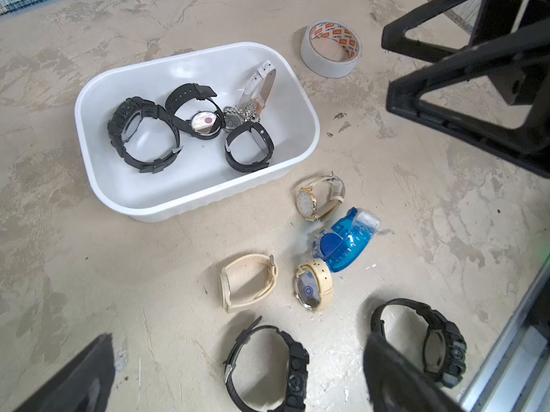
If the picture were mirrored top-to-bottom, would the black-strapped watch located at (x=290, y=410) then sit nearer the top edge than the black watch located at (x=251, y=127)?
Yes.
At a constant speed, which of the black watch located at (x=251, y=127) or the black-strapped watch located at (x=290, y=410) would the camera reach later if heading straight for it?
The black watch.
